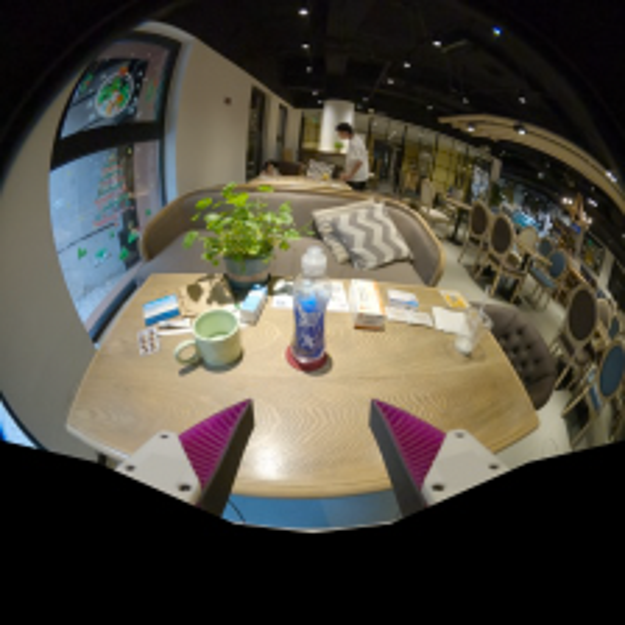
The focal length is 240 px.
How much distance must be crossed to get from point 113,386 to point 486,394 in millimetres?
874

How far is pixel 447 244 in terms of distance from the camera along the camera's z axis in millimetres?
3676

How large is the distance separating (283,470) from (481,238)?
127.93 inches

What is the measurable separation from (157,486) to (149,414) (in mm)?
421

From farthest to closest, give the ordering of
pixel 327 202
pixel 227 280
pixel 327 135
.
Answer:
pixel 327 135 → pixel 327 202 → pixel 227 280

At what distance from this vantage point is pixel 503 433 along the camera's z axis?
1.187 feet

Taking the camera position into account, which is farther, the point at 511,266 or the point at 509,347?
the point at 511,266

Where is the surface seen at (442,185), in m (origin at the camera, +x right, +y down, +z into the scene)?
(3.489, -3.418, 5.298)

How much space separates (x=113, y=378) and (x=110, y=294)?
1.11 m

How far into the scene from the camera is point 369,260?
53.51 inches

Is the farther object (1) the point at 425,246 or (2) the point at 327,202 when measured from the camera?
(2) the point at 327,202

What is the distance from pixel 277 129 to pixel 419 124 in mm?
3457

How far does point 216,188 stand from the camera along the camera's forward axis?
4.653 feet

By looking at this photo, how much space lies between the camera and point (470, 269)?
9.675ft

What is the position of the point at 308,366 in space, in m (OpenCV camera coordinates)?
(-0.012, 0.116, 0.499)

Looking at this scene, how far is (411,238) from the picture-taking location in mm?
1444

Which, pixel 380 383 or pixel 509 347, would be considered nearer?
pixel 380 383

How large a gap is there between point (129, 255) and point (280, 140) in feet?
16.31

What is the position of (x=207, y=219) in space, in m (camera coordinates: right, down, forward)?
(-0.254, -0.221, 0.516)

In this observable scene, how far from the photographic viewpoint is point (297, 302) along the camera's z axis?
16.62 inches

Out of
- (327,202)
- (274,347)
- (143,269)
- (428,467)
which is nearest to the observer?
(428,467)

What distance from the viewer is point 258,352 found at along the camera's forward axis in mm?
520

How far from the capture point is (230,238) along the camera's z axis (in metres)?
0.57
